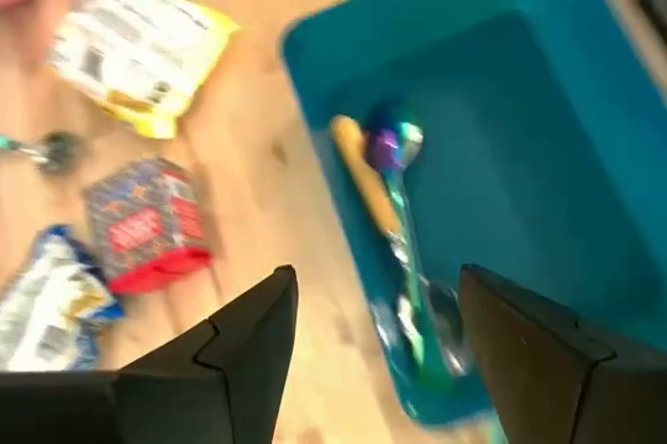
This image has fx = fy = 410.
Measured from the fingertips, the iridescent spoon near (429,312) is 6.2 inches away.
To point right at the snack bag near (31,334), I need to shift 9.5 inches left and 4.9 inches down.
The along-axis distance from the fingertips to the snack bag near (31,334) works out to 5.8 inches.
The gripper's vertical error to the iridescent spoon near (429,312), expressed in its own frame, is 3.5 inches down.
